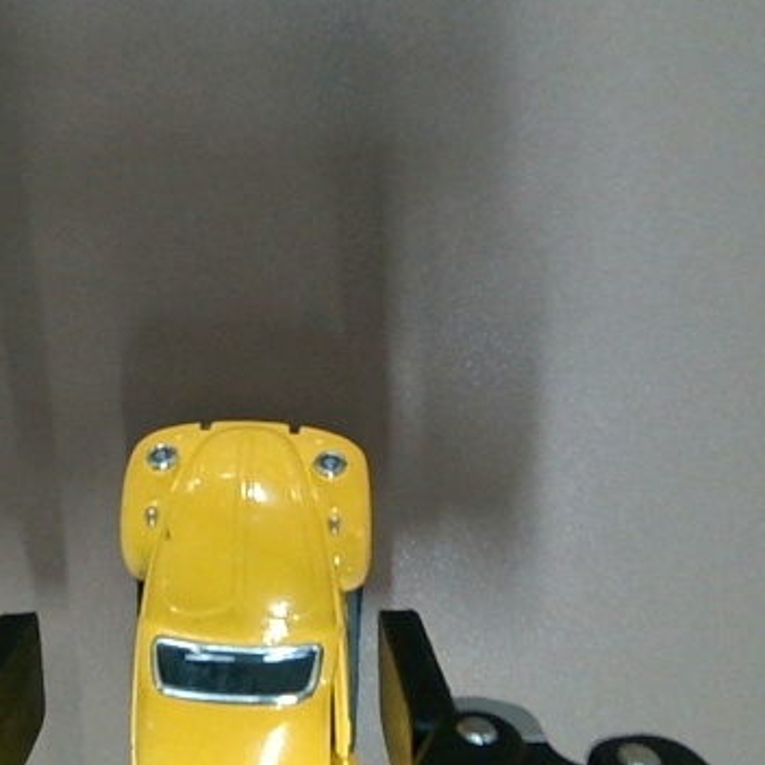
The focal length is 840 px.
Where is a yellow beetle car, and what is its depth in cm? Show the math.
Location: (244, 516)
Edge pixels: (138, 637), (355, 637)
Apparent span = 355 - 138 = 217 px
Physical span ≈ 3.4 cm
Depth = focal length * physical span / apparent span = 840 * 3.4 / 217 = 13.2 cm
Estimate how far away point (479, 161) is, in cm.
15.6
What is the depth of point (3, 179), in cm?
16.3
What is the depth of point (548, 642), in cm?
17.0
